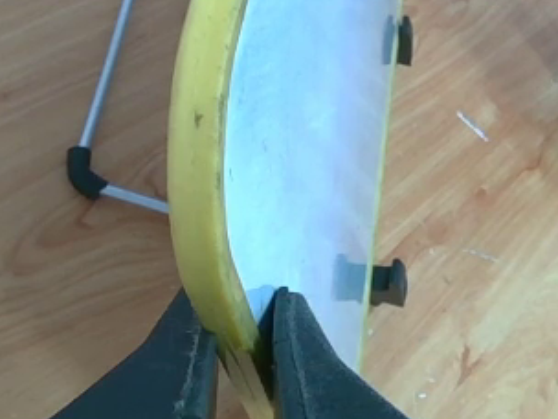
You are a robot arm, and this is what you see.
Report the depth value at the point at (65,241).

0.332 meters.

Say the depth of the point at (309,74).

0.167 meters.

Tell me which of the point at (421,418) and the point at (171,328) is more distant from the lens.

The point at (421,418).

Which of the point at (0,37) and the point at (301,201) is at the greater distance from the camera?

The point at (0,37).

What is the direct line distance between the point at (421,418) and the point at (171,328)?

0.300 meters.

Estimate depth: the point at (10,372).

0.300 meters.

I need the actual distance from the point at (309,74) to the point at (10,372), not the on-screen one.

0.195 meters.

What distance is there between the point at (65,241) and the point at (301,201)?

0.196 meters.

